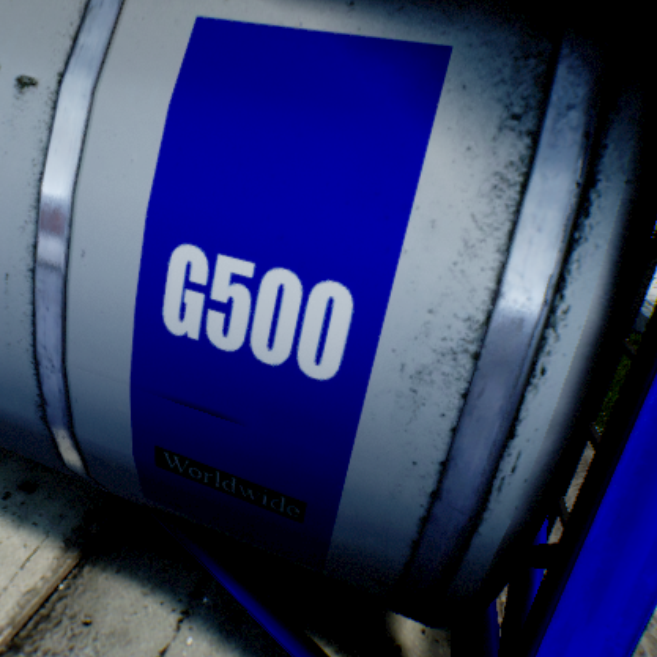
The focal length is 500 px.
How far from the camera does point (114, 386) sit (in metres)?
1.70

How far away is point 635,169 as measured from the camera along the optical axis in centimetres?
126

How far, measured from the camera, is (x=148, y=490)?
6.65 feet

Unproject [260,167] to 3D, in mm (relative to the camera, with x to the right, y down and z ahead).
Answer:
(-194, -458, 1374)

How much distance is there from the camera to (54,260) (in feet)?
5.12

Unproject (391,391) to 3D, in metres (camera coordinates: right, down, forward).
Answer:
(0.17, 0.17, 1.47)

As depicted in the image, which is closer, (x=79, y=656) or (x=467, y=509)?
(x=467, y=509)

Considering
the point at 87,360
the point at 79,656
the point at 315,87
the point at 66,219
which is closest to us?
the point at 315,87

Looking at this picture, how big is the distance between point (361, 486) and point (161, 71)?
1398 mm

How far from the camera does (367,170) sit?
133 centimetres

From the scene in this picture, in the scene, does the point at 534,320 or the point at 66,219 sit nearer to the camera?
the point at 534,320

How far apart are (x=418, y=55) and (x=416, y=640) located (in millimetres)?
2469

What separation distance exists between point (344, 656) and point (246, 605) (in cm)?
54

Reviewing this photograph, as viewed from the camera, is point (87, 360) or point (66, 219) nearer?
point (66, 219)

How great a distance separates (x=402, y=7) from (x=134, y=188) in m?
0.93

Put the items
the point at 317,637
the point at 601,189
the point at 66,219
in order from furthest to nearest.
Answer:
the point at 317,637 → the point at 66,219 → the point at 601,189

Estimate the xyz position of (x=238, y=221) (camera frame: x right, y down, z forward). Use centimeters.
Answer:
(-26, -31, 141)

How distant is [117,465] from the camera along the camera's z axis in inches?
77.4

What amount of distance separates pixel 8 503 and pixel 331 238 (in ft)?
7.85

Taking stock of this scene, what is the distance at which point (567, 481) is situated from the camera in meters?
2.25

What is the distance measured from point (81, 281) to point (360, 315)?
0.91m

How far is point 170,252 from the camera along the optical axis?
4.82ft

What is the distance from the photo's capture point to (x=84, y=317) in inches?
63.4
